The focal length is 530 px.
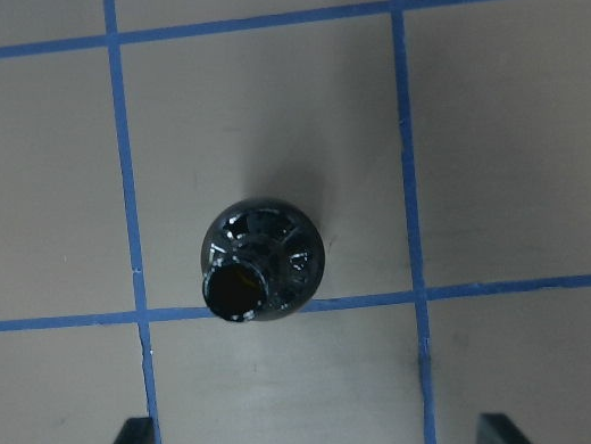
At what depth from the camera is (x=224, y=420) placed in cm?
45.9

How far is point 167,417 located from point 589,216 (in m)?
0.399

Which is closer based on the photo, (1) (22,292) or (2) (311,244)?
(2) (311,244)

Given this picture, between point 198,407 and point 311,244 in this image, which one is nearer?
point 311,244

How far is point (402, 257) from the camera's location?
44.9 cm

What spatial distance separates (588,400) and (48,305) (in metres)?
0.475

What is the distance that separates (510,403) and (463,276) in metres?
0.118

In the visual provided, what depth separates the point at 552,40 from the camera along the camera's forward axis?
0.438m

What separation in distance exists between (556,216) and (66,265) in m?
0.420

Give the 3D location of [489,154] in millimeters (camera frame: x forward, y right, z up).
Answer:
(443, 160, 56)

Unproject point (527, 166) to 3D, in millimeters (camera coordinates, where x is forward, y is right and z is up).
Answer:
(443, 191, 45)

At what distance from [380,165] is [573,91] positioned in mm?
166

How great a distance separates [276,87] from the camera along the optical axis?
0.444 m

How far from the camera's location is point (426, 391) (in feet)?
1.490

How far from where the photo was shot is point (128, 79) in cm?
44.7

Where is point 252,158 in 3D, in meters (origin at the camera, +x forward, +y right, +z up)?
(0.447, -0.036, 0.054)

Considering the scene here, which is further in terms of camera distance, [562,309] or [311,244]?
[562,309]

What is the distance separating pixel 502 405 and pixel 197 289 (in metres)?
0.281

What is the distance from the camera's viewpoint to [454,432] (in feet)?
1.494

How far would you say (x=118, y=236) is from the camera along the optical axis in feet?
1.487

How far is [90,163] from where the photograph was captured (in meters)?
0.451
